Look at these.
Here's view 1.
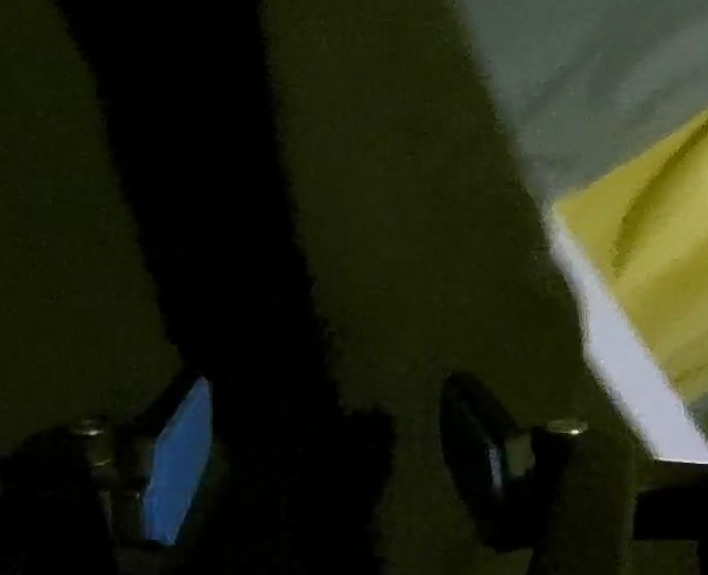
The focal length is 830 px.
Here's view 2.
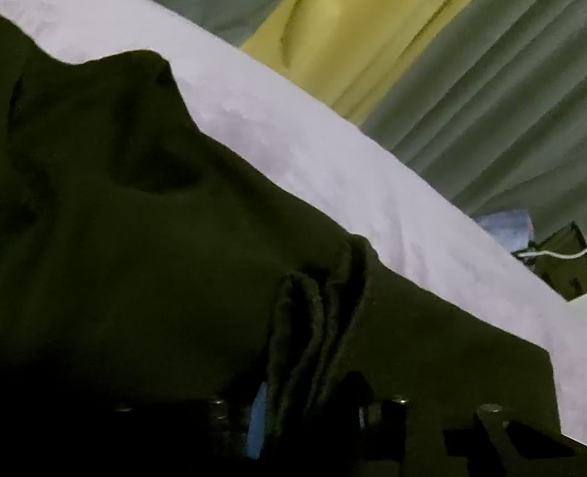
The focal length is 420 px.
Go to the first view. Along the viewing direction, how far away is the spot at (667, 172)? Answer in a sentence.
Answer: Looking through the camera, the spot at (667, 172) is about 95.8 centimetres away.
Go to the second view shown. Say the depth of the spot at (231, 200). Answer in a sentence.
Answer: In camera coordinates, the spot at (231, 200) has a depth of 16.9 centimetres.
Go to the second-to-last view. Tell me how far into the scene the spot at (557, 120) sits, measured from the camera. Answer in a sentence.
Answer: In camera coordinates, the spot at (557, 120) has a depth of 100.1 centimetres.
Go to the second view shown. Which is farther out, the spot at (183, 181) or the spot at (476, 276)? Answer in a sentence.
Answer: Of the spot at (183, 181) and the spot at (476, 276), the one with the larger depth is the spot at (476, 276).
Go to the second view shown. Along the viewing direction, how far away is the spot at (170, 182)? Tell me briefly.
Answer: The spot at (170, 182) is at a depth of 15.8 centimetres.
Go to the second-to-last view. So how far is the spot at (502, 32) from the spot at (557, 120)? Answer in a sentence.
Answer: From the spot at (502, 32) to the spot at (557, 120) it is 14.1 centimetres.
